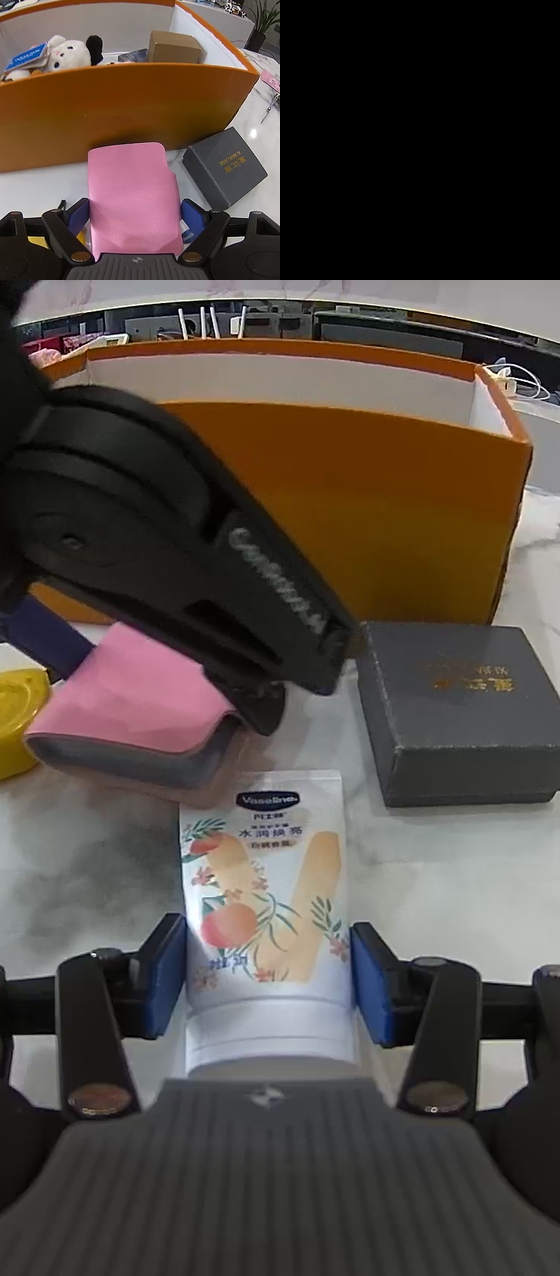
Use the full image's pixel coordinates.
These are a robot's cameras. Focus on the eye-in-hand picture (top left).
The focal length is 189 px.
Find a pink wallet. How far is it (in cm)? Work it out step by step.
Position in the image: (133, 198)
Opposite edges: (89, 203), (179, 197)
Apparent size = √((179 - 89)² + (203 - 197)²) = 90 px
True size ≈ 6.9 cm
Distance from the camera = focal length · true size / apparent size = 189 · 6.9 / 90 = 14.5 cm
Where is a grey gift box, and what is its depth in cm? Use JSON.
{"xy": [224, 167], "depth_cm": 17.9}
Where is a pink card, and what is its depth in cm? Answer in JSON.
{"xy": [276, 85], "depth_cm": 34.6}
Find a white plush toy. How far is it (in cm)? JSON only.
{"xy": [67, 54], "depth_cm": 19.3}
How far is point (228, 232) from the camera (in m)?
0.086
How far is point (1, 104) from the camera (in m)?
0.104
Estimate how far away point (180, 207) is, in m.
0.138
